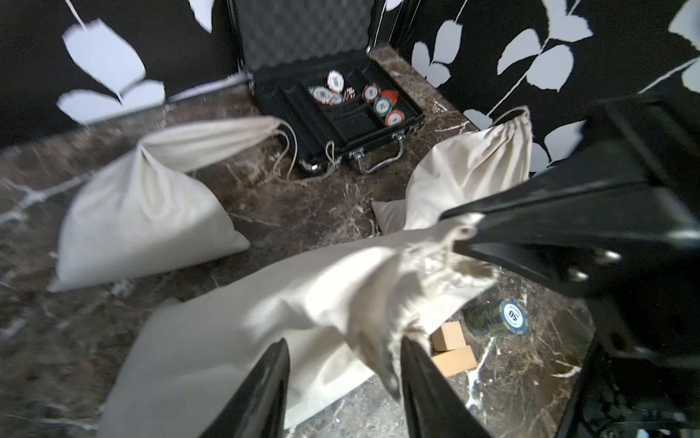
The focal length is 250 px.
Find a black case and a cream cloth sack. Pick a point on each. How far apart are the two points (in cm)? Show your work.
Black case: at (300, 38), depth ~ 46.0 cm
Cream cloth sack: at (147, 222), depth ~ 22.7 cm
Difference across the image ~ 32.9 cm
Depth difference = 46.0 - 22.7 = 23.3 cm
Total distance = sqrt(difference across the image**2 + depth difference**2) = sqrt(32.9**2 + 23.3**2) = 40.3 cm
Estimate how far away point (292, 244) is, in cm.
35.5
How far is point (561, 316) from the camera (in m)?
0.402
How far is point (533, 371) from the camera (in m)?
0.350
